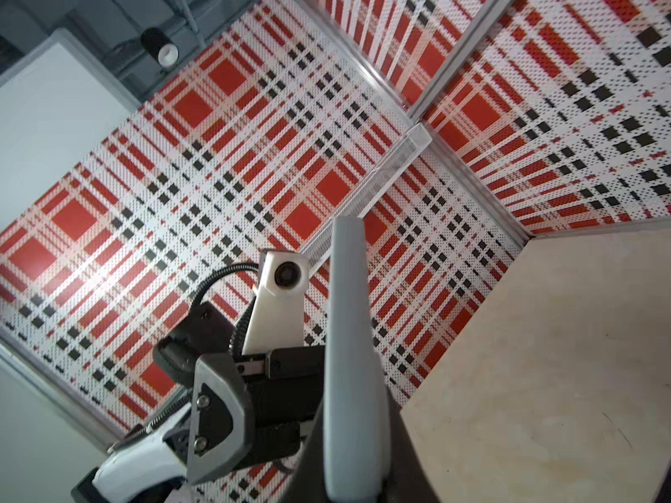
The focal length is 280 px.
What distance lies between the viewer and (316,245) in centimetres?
70.1

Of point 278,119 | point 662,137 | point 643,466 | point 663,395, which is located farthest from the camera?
point 278,119

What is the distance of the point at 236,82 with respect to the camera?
0.732 metres

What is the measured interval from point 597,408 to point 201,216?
0.812 m

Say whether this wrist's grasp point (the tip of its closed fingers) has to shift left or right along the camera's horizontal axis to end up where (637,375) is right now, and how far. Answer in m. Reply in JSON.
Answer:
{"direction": "right", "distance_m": 0.382}

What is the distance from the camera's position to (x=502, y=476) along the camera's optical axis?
1.287 feet

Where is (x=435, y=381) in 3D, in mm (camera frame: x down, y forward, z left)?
(286, 656, -236)

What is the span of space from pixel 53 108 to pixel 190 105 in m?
0.320

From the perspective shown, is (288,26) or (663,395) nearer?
(663,395)

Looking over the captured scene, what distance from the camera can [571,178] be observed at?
0.565 m

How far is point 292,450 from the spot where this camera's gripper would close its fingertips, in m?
0.141

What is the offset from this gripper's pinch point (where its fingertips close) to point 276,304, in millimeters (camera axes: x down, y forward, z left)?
(-9, 136, 51)

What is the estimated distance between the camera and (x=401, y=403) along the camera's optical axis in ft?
2.456

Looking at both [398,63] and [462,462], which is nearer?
[462,462]

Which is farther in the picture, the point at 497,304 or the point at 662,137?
the point at 497,304

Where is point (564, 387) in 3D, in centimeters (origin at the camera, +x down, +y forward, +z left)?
(19.0, 40.5, -34.2)

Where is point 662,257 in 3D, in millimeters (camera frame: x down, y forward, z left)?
(8, 413, -516)

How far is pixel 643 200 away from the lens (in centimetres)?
49.2

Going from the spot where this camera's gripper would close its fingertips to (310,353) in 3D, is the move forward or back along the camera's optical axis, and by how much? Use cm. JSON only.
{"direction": "forward", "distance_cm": 13.3}

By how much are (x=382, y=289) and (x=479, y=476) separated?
1.357 feet

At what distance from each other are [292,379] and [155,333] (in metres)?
0.621

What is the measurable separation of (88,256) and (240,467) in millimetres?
726

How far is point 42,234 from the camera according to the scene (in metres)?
0.681

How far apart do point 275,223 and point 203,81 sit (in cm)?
37.7

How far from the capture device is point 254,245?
724 millimetres

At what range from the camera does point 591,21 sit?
36.6 centimetres

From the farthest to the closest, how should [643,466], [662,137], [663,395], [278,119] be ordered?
1. [278,119]
2. [662,137]
3. [663,395]
4. [643,466]
